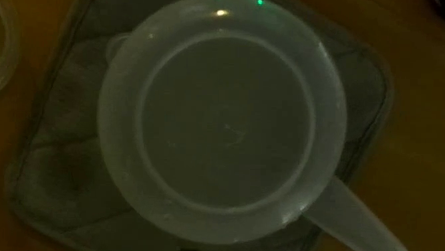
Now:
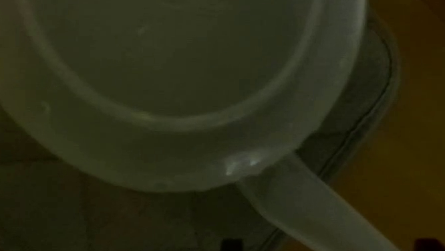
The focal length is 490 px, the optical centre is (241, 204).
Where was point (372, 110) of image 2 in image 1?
[376, 119]
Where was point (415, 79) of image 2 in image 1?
[408, 85]
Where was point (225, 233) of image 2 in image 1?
[280, 232]
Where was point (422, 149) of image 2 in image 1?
[423, 137]
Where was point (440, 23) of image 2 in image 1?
[421, 36]
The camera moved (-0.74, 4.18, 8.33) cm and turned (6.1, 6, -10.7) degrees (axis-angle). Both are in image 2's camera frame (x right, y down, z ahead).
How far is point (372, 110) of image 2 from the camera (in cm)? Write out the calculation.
Same point in image 1: (376, 119)
Lens distortion: small
With the camera's turn undone = (376, 119) rotated by (-6.1, -6, 10.7) degrees = (329, 194)
Parallax in y = 194 - 110 = 84 px
Pixels from centre = 194 - 204 = -10 px
Depth = (focal length · move down - pixels from centre · move ahead) / parallax = (490 · 4.18 - (-10) · 8.33) / 84 = (2048.2 - (-83.3)) / 84 = 2131.5 / 84 = 25.4 cm
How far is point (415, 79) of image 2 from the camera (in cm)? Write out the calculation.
Same point in image 1: (408, 85)
Lens distortion: small
With the camera's turn undone = (408, 85) rotated by (-6.1, -6, 10.7) degrees = (364, 168)
Parallax in y = 168 - 79 = 89 px
Pixels from centre = 168 - 204 = -36 px
Depth = (focal length · move down - pixels from centre · move ahead) / parallax = (490 · 4.18 - (-36) · 8.33) / 89 = (2048.2 - (-299.88)) / 89 = 2348.08 / 89 = 26.4 cm
